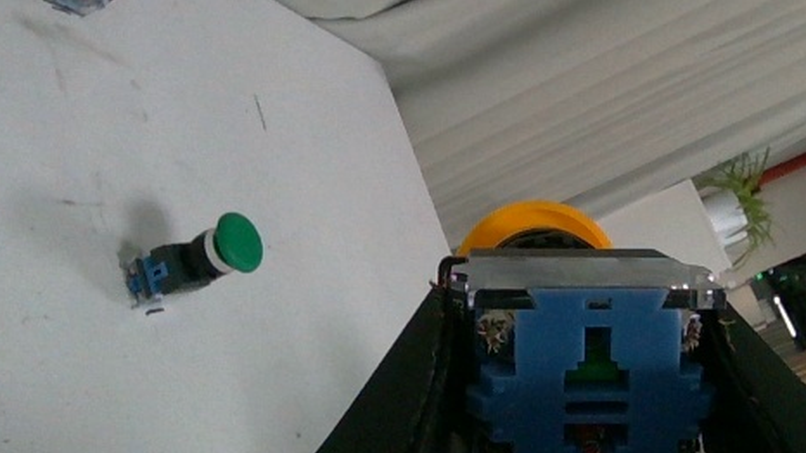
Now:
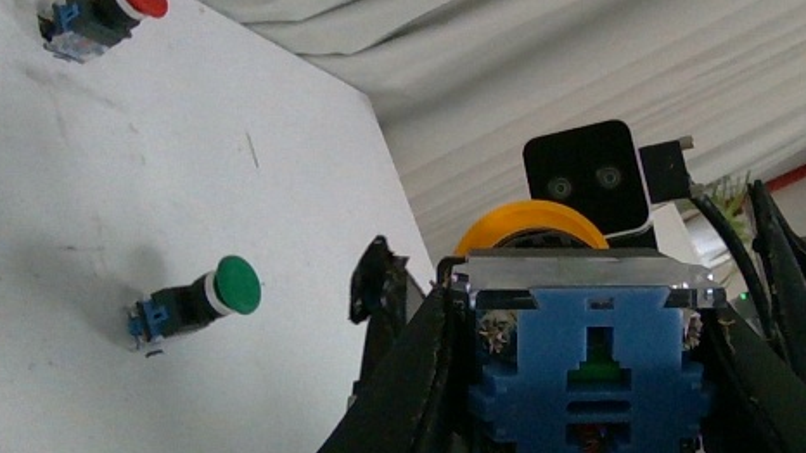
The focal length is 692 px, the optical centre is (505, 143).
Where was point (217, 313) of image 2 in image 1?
[217, 272]
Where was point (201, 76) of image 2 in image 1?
[207, 36]
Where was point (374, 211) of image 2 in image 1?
[385, 180]
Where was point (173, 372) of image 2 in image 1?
[174, 330]
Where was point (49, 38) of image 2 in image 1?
out of view
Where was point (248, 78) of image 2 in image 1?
[256, 40]
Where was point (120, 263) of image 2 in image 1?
[119, 220]
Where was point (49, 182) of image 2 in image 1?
[46, 135]
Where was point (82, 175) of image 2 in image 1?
[80, 129]
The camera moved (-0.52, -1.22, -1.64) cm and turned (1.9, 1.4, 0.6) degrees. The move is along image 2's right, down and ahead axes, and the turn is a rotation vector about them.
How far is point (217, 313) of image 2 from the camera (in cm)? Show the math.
Match in image 1: (217, 272)
Lens distortion: small
Corrected for the turn = (217, 272) rotated by (-1.9, -1.4, -0.6) degrees = (196, 301)
Parallax in x = 196 - 217 = -21 px
Pixels from centre = 196 - 505 = -309 px
Depth = (focal length * move right - pixels from centre * move ahead) / parallax = (692 * (-0.52) - (-309) * (-1.64)) / (-21) = (-359.84 - 506.76) / (-21) = -866.6 / (-21) = 41.3 cm
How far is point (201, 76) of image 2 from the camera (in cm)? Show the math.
Match in image 1: (207, 36)
Lens distortion: small
Corrected for the turn = (207, 36) rotated by (-1.9, -1.4, -0.6) degrees = (187, 62)
Parallax in x = 187 - 201 = -14 px
Pixels from centre = 187 - 505 = -318 px
Depth = (focal length * move right - pixels from centre * move ahead) / parallax = (692 * (-0.52) - (-318) * (-1.64)) / (-14) = (-359.84 - 521.52) / (-14) = -881.36 / (-14) = 63.0 cm
